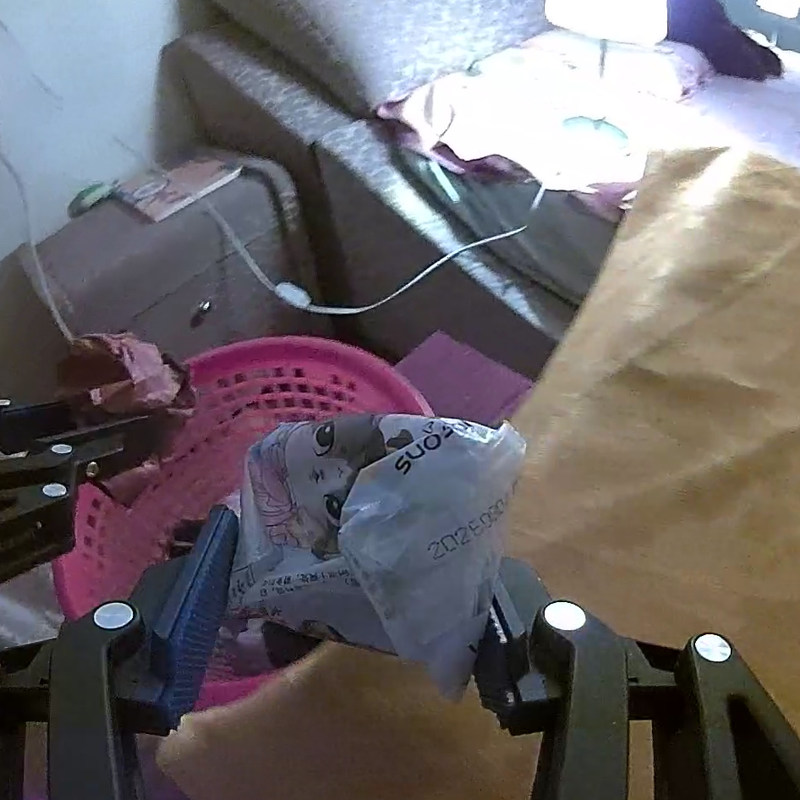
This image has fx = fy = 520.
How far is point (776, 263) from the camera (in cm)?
18.6
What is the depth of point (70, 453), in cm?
14.9
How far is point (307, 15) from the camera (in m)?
0.71
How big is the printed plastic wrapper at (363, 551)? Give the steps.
Real size ≈ 4.4 cm
Edges: (343, 642), (394, 415)
Size in pixels = √((394 - 343)² + (642 - 415)²) = 233 px
